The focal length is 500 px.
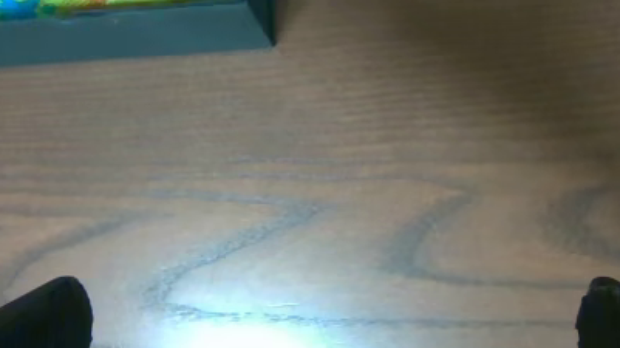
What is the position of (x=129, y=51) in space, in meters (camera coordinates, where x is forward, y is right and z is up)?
(0.284, -0.102, 0.069)

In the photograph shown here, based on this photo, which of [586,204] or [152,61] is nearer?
[586,204]

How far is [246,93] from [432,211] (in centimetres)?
12.6

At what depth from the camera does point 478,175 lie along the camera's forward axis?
282 mm

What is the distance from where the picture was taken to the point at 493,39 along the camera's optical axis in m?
0.282

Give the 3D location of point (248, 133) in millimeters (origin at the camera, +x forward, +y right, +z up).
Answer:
(293, -35, 24)

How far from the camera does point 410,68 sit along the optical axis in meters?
0.286

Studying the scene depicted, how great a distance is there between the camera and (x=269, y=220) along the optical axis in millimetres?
291

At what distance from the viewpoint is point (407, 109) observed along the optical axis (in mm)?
286

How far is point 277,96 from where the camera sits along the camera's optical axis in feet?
0.957

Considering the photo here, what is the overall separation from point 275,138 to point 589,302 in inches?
8.50

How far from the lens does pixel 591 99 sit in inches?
10.92

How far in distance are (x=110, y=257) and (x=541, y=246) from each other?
245 millimetres

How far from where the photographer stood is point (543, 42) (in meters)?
0.280

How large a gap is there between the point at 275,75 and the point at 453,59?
0.341 ft

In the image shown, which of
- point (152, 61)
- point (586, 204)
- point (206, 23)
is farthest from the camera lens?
point (152, 61)

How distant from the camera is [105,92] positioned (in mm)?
300

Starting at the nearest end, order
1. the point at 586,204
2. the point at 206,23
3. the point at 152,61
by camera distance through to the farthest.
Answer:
the point at 206,23 → the point at 586,204 → the point at 152,61

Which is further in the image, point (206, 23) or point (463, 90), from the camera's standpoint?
point (463, 90)

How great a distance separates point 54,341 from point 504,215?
0.245 m

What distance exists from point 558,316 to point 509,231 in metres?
0.053

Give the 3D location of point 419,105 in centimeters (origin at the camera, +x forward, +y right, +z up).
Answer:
(28.5, 6.4, 3.9)
